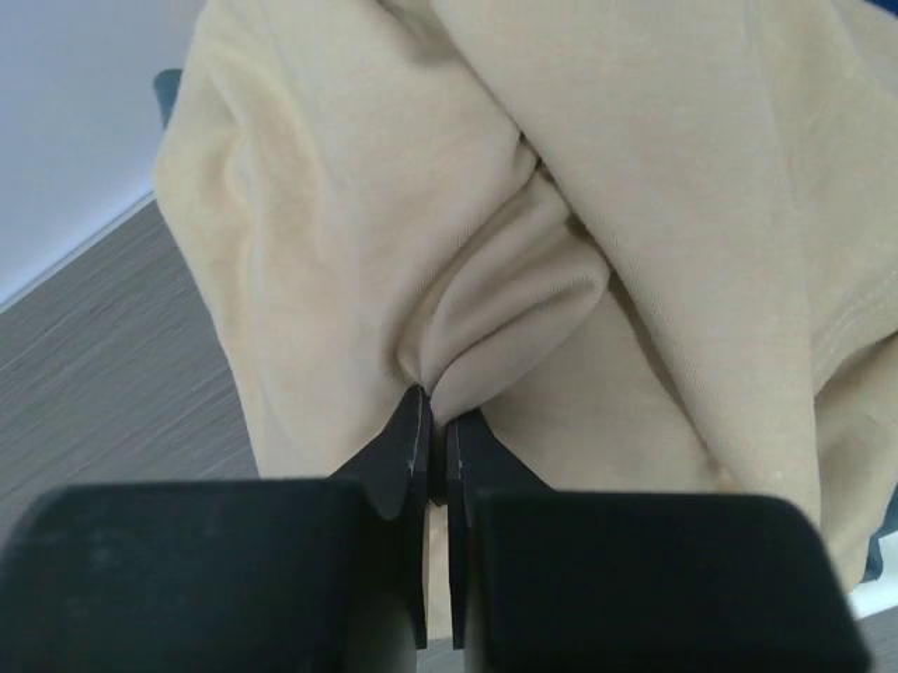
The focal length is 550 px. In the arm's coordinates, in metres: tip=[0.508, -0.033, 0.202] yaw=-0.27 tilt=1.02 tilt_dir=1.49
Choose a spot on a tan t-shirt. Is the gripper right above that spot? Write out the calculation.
Tan t-shirt: pixel (504, 303)
Where the gripper would land: (536, 401)
Gap right in the picture ≈ 0.023 m (measured parallel to the ground, though from here the point appears left of the landing spot)
Gap up in the picture ≈ 0.022 m
Picture right, in the arm's axes = (cos(yaw), sin(yaw)) = (cos(-0.27), sin(-0.27)) = (0.964, -0.267)
Picture up, in the arm's axes = (-sin(yaw), cos(yaw)) = (0.267, 0.964)
Move = gap right * picture right + gap up * picture up = 0.023 * (0.964, -0.267) + 0.022 * (0.267, 0.964) = (0.028, 0.015) m
New position = tip + move = (0.508, -0.033) + (0.028, 0.015) = (0.536, -0.018) m
Distance to move = sqrt(0.028^2 + 0.015^2) = 0.032 m
Lined up (within 0.02 m)? 0.032 >= 0.02, so no
